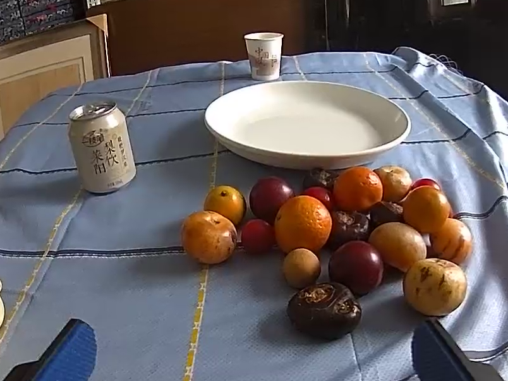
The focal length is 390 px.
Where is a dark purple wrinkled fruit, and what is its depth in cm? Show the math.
Location: (323, 311)
Endpoints: (294, 326), (354, 296)
Apparent size = √((354 - 294)² + (326 - 296)²) = 67 px
Real size ≈ 4.2 cm
Depth = focal length · real size / apparent size = 390 · 4.2 / 67 = 24.4 cm
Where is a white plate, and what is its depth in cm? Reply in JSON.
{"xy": [295, 125], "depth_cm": 51.0}
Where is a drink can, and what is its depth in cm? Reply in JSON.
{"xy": [98, 131], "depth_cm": 36.5}
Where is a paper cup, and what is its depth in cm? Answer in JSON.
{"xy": [263, 45], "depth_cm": 66.1}
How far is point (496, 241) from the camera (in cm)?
30.1
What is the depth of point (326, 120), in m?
0.52
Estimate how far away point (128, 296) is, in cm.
28.4
